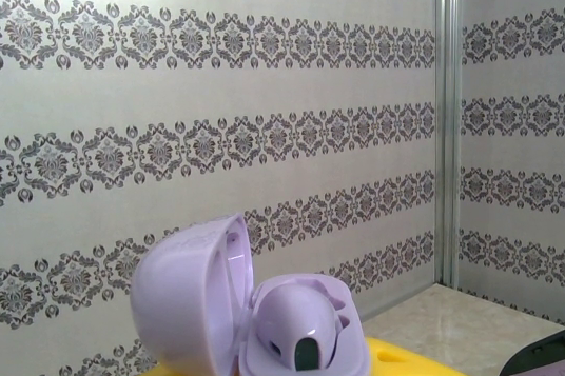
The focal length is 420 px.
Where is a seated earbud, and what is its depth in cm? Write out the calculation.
Location: (296, 322)
Edge pixels: (284, 364), (308, 287)
Span in pixels = √((308 − 284)² + (364 − 287)²) = 81 px
Actual span ≈ 1.2 cm
Distance from the camera = focal length × actual span ÷ span in pixels = 420 × 1.2 ÷ 81 = 6.2 cm
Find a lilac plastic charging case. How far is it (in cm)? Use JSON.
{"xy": [196, 301], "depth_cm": 5.6}
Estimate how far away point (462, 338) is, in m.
0.666
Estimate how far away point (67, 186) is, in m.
0.459
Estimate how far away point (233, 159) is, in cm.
57.9
